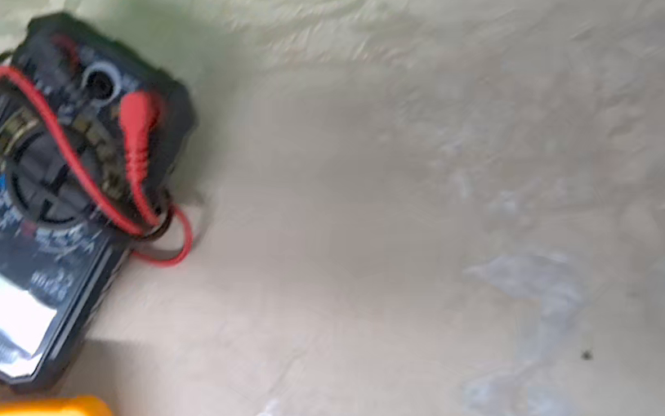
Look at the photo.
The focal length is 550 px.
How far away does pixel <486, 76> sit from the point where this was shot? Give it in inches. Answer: Around 8.4 inches.
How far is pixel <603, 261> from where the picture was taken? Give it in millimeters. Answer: I'd estimate 205 millimeters.
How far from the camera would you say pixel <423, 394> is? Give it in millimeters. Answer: 201 millimeters.
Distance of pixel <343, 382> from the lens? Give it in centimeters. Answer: It's about 20.2 centimeters away.
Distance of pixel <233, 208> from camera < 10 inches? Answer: yep
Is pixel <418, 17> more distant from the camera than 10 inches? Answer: nope
